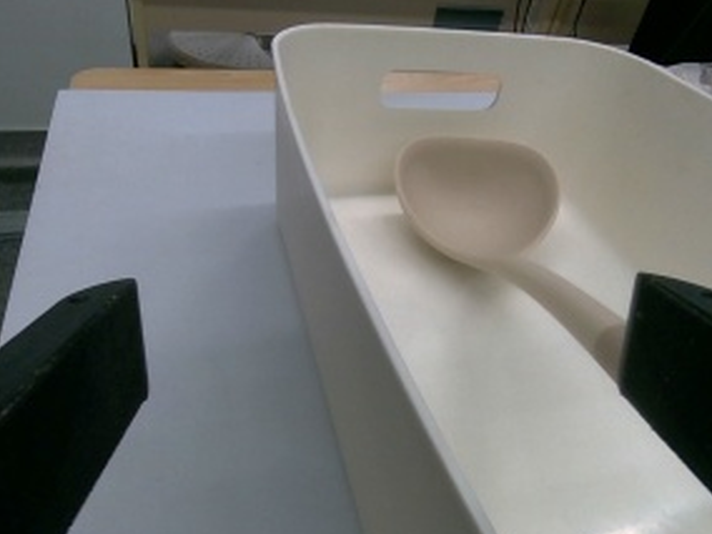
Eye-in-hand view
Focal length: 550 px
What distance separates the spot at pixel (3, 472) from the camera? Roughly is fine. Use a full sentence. The spot at pixel (3, 472) is at a depth of 0.06 metres.
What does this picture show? It shows a beige ladle lying in an off-white bin, seen between two dark gripper fingers.
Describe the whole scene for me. A beige ladle lies inside a cream-white plastic bin that has a handle slot in its far end. The bin sits beside a plain white surface with a wooden edge showing behind it. Dark gripper fingers come in from the left and right, and the background is cluttered and blurry.
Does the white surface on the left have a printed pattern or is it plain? The white surface on the left is plain, with no printed pattern.
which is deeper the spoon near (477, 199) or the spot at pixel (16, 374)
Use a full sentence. Comparing the spot at pixel (16, 374) and the spoon near (477, 199), the more distant object is the spoon near (477, 199).
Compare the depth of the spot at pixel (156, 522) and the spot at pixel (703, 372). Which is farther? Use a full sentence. Of the pair the spot at pixel (156, 522) and the spot at pixel (703, 372), the one farther out is the spot at pixel (156, 522).
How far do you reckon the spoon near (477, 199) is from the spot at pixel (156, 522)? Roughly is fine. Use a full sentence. The real-world distance between the spoon near (477, 199) and the spot at pixel (156, 522) is approximately 0.22 metres.
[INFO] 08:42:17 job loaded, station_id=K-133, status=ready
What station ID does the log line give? The station ID in the log line is K-133.
